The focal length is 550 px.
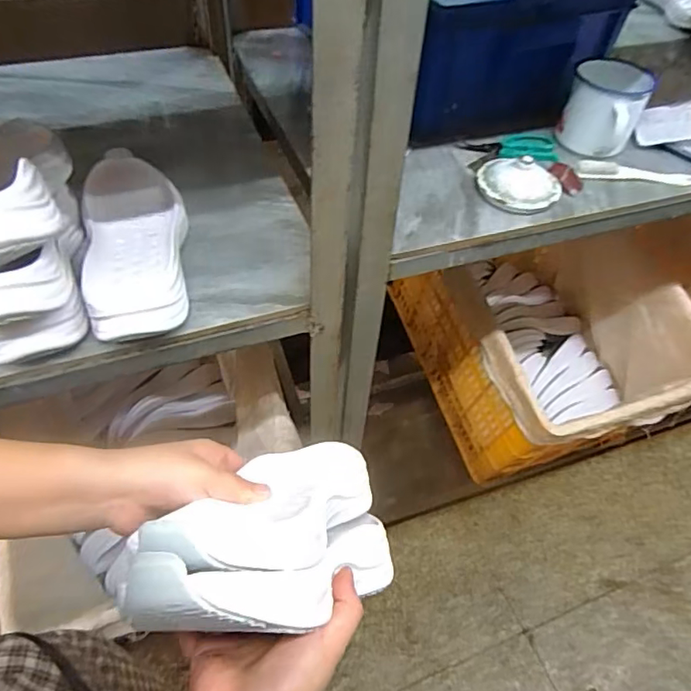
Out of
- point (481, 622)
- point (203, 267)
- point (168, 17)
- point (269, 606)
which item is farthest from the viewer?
point (168, 17)

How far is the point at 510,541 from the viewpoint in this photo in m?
1.40

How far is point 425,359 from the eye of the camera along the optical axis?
5.013ft

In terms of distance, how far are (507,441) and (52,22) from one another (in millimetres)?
1580

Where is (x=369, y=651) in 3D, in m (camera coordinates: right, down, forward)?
(0.053, 0.684, 1.227)

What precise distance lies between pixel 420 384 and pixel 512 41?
3.416 feet

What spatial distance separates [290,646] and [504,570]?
1196 mm

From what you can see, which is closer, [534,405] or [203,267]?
[203,267]

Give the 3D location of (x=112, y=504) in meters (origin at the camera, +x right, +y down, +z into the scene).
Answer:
(-0.155, 0.106, 0.365)

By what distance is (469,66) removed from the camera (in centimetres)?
72.5

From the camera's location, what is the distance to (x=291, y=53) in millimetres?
950

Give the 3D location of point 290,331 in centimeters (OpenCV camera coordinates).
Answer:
(-5.9, -1.5, 58.9)

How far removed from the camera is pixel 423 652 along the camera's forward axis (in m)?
1.22

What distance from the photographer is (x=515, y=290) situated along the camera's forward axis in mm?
1553

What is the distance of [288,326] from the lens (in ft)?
1.91

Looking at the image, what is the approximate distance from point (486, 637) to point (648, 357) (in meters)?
0.76

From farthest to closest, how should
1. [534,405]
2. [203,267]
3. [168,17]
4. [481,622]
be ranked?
[168,17], [481,622], [534,405], [203,267]

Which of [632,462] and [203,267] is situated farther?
[632,462]

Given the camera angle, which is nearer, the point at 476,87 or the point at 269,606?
the point at 269,606

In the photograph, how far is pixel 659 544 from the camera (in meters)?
1.43

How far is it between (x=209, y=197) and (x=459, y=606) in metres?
1.09

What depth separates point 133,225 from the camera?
60.3 centimetres

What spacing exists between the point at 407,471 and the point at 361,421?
0.91 m
